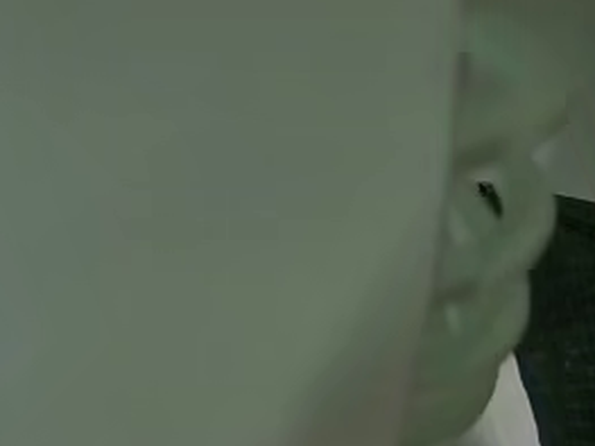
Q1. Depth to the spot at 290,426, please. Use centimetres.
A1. 7.0cm.

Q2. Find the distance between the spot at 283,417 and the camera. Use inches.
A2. 2.7in.

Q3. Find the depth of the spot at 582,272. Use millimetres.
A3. 88mm.

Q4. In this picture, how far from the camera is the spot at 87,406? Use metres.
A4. 0.063m.

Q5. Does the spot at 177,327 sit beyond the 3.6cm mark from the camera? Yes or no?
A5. Yes.

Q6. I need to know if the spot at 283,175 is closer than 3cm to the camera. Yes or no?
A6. No.

